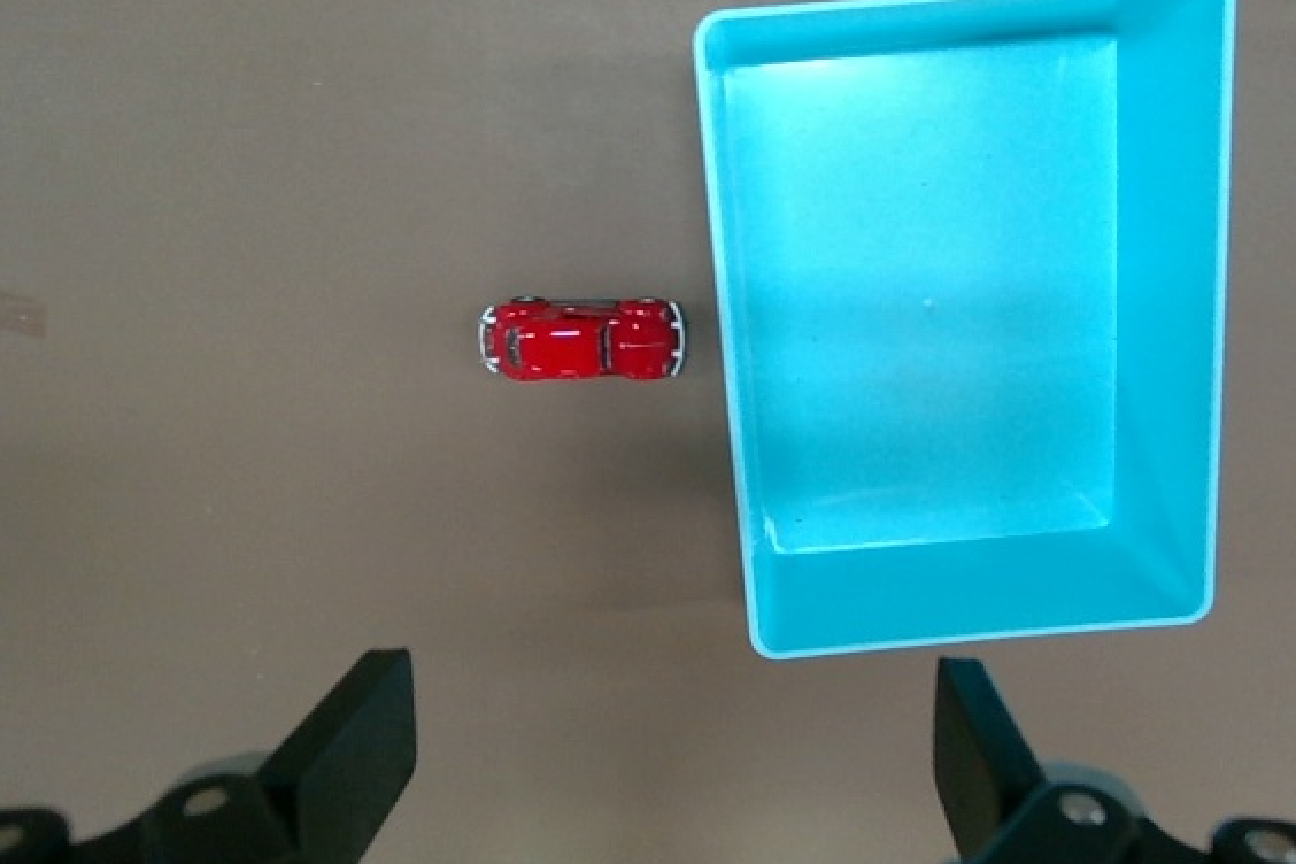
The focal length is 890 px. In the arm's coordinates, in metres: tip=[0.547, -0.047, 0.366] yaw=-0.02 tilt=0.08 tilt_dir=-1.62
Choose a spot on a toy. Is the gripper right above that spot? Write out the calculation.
Toy: pixel (534, 338)
Spot straight below the gripper: (717, 335)
Gap right in the image: about -0.099 m
Gap up in the image: about 0.006 m
Image right, in the arm's axes = (cos(yaw), sin(yaw)) = (cos(-0.02), sin(-0.02)) = (1.000, -0.020)
Image up, in the arm's axes = (-sin(yaw), cos(yaw)) = (0.020, 1.000)
Move = gap right * image right + gap up * image up = -0.099 * (1.000, -0.020) + 0.006 * (0.020, 1.000) = (-0.099, 0.008) m
Goal = tip + move = (0.547, -0.047) + (-0.099, 0.008) = (0.448, -0.039) m
Distance to move = sqrt((-0.099)^2 + 0.008^2) = 0.099 m
Lined up (within 0.02 m)? 0.099 >= 0.02, so no
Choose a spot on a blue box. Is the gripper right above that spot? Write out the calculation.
Blue box: pixel (968, 184)
Spot straight below the gripper: (717, 335)
Gap right in the image: about 0.146 m
Gap up in the image: about 0.086 m
Image right, in the arm's axes = (cos(yaw), sin(yaw)) = (cos(-0.02), sin(-0.02)) = (1.000, -0.020)
Image up, in the arm's axes = (-sin(yaw), cos(yaw)) = (0.020, 1.000)
Move = gap right * image right + gap up * image up = 0.146 * (1.000, -0.020) + 0.086 * (0.020, 1.000) = (0.148, 0.083) m
Goal = tip + move = (0.547, -0.047) + (0.148, 0.083) = (0.695, 0.036) m
Distance to move = sqrt(0.148^2 + 0.083^2) = 0.170 m
Lined up (within 0.02 m)? 0.170 >= 0.02, so no
